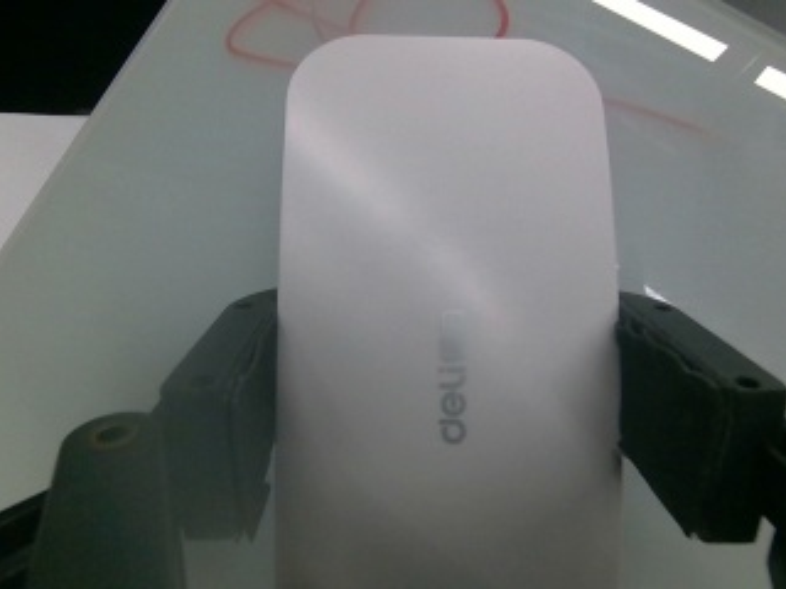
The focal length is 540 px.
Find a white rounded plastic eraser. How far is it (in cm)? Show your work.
Position in the image: (445, 460)
Opposite edges: (281, 312), (615, 312)
Apparent size = 615 - 281 = 334 px
Physical size: about 5.6 cm
Distance from the camera = focal length * physical size / apparent size = 540 * 5.6 / 334 = 9.1 cm
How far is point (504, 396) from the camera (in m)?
0.087
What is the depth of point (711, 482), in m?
0.069
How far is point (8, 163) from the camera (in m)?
0.389
